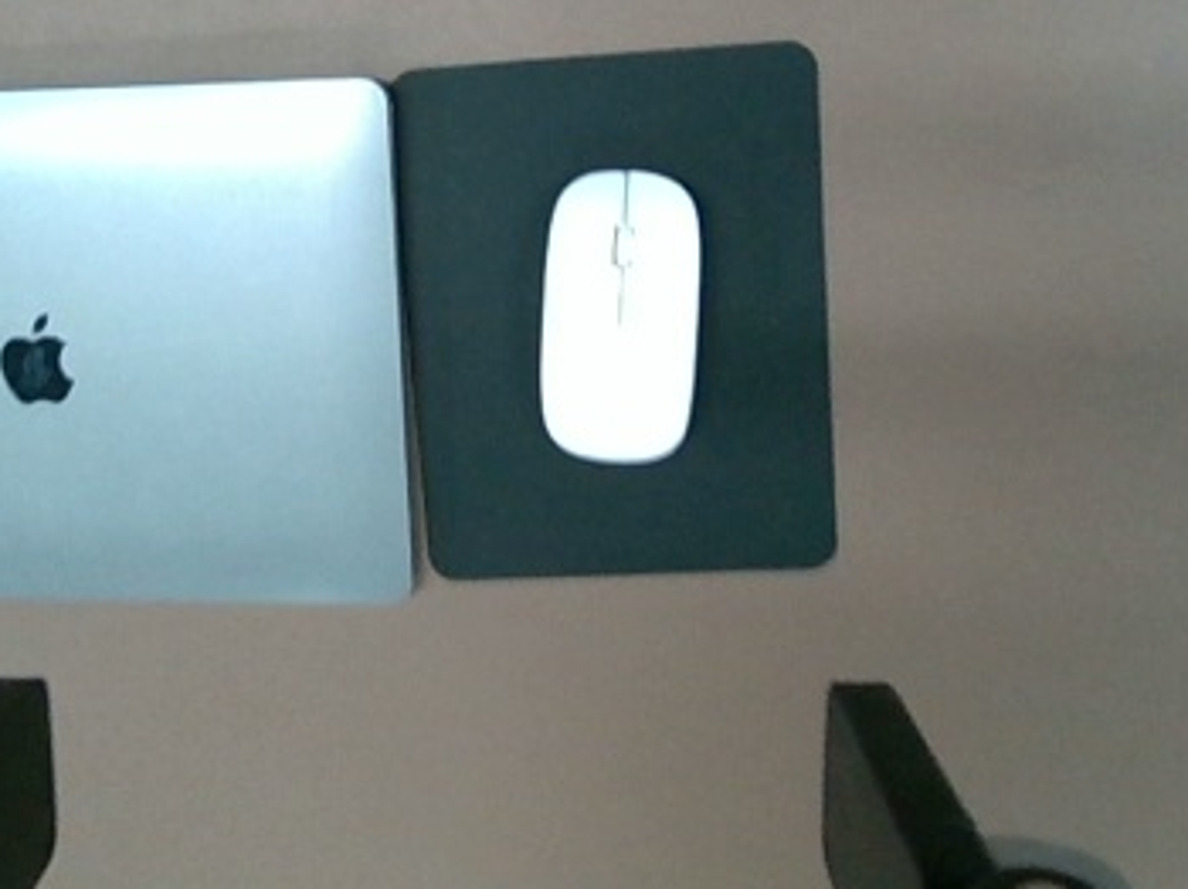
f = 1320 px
Q: If this photo were rotated 90 degrees clockwise, would the laptop end up nearer the bottom or top?
A: Top
Q: Could the robot's hand more easily wrap fully around the white mouse than around the laptop?
A: Yes
Q: If this photo were flipped left-to-right, on which side would the laptop appear, left or right?
A: Right
Q: Would someone be mistaken to describe the white mouse as bigger than the laptop?
A: Yes
